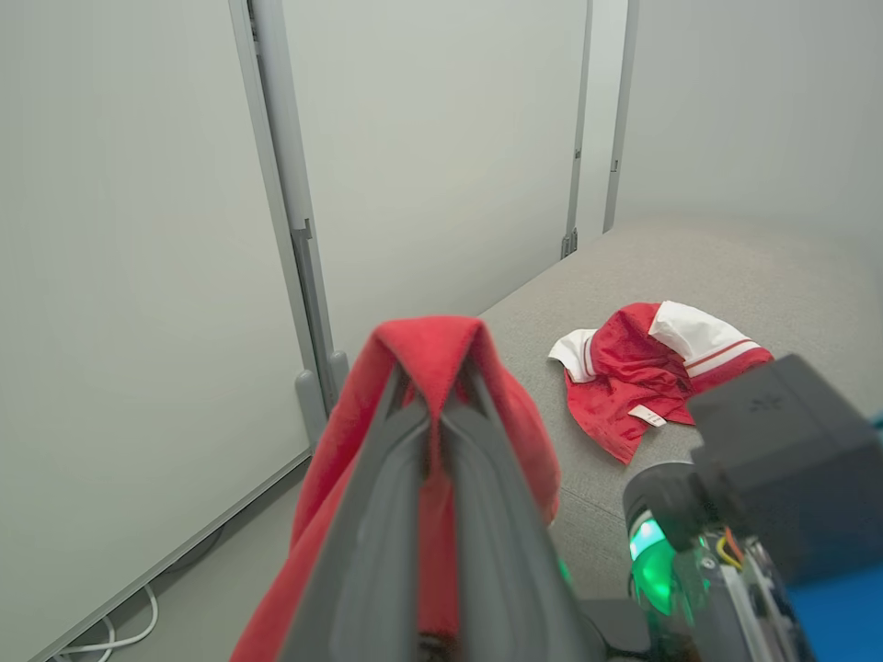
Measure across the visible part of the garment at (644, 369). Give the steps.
True size ≈ 18.2 cm
Edge pixels: (572, 413), (724, 322)
Apparent size = √((724 - 572)² + (413 - 322)²) = 177 px
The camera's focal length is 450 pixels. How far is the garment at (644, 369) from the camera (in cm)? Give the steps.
Distance = focal length · true size / apparent size = 450 · 18.2 / 177 = 46.3 cm
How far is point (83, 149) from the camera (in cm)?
47.1
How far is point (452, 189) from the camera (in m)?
1.019
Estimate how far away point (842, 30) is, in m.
1.007
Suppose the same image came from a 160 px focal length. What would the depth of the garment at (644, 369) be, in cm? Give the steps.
Distance = focal length · true size / apparent size = 160 · 18.2 / 177 = 16.5 cm
